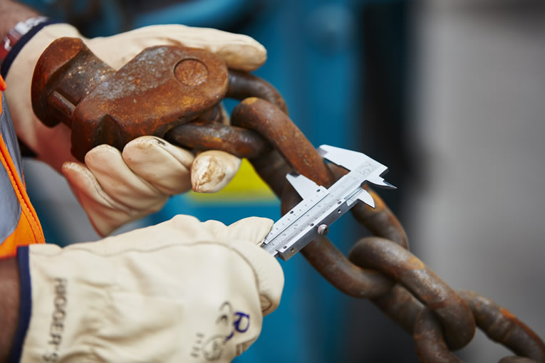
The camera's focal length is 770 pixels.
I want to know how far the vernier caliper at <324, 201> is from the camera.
0.654 metres
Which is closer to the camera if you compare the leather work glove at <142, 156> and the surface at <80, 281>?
the surface at <80, 281>
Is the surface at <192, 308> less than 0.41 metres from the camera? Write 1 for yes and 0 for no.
0
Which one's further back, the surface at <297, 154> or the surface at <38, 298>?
the surface at <297, 154>
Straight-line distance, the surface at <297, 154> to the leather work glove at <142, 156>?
0.136 metres
